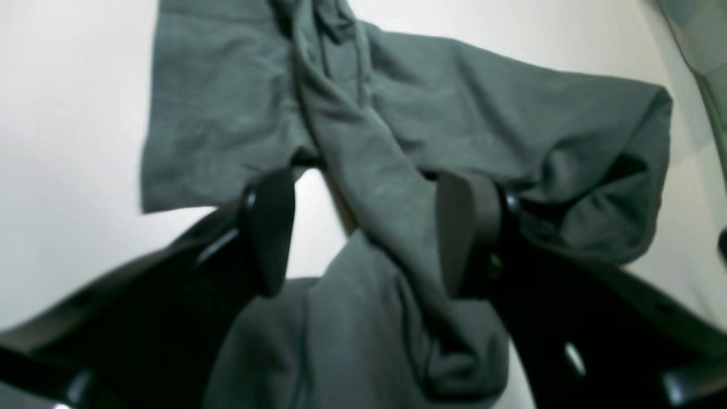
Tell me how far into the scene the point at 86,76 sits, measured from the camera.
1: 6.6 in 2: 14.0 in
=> 1
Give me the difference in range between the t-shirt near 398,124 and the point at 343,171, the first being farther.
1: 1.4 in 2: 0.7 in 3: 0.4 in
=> 1
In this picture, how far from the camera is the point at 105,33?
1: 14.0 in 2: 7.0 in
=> 2
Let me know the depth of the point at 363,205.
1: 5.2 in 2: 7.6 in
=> 2
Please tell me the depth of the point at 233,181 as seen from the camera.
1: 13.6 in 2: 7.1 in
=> 2
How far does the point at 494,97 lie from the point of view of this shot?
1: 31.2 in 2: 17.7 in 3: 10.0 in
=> 3
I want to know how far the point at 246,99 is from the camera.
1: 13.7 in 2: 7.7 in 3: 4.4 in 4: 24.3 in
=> 2
